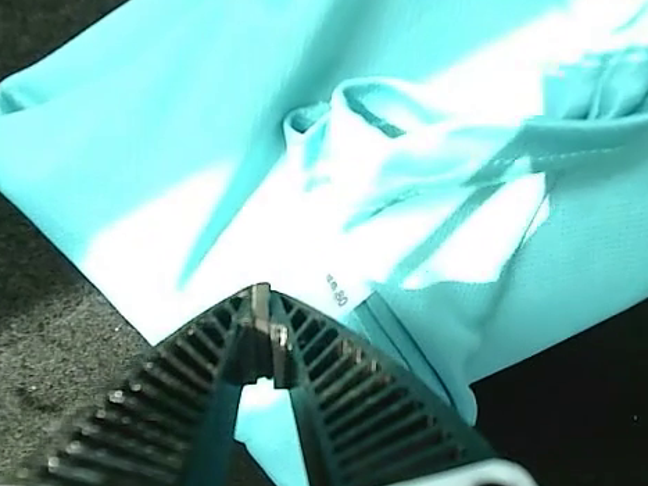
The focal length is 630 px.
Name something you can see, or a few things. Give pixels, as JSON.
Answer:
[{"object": "teal shirt", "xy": [351, 103]}]

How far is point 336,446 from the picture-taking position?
0.091 m

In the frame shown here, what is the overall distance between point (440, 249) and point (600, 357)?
7.6 cm

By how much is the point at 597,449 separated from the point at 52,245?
17.9 cm

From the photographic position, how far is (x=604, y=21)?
0.473 ft

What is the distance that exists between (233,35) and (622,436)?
0.172m

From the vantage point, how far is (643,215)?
0.522ft

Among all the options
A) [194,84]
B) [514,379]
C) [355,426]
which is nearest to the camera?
[355,426]

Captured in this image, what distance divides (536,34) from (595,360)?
10.4 centimetres

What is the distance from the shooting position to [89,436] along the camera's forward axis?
0.090 metres

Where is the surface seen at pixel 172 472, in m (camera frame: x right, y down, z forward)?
(-0.020, 0.030, 0.085)

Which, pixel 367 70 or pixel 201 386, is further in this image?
pixel 367 70

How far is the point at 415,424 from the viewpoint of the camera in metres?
0.095

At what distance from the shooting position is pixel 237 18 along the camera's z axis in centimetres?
14.0

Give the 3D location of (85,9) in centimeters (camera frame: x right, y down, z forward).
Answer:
(-5.6, -5.5, 14.8)

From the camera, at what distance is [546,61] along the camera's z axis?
0.481 feet

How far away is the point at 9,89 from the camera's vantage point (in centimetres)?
14.9

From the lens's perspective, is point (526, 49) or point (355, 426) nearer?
point (355, 426)
